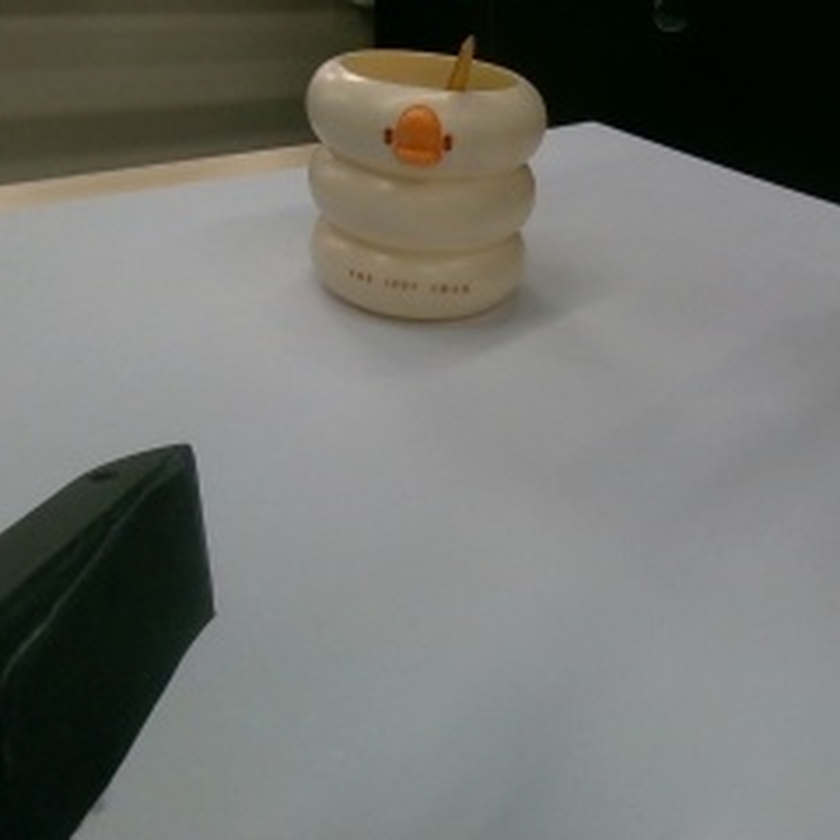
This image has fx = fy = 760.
Determine the physical width of the cup.
(A) 5.1 centimeters
(B) 9.8 centimeters
(B)
Give me the range from the camera to the thin stick.
(A) 15.1 centimeters
(B) 29.0 centimeters
(B)
Give me the depth of the cup.
(A) 44.3 centimeters
(B) 63.2 centimeters
(C) 31.0 centimeters
(D) 90.3 centimeters
(C)
